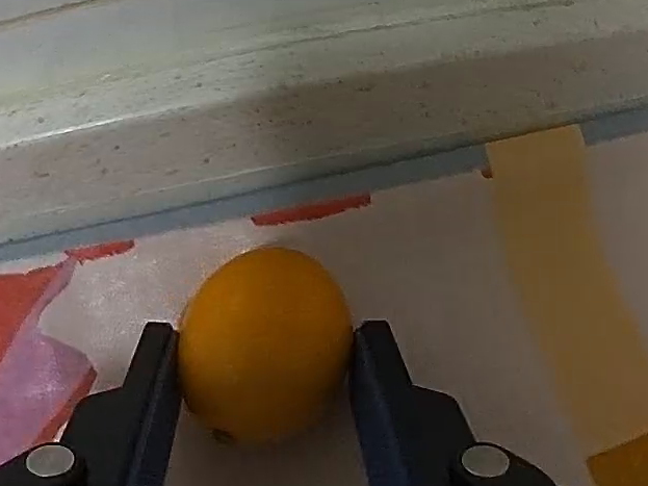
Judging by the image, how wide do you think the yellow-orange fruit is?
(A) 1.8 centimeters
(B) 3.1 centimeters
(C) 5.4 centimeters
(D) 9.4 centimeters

(B)

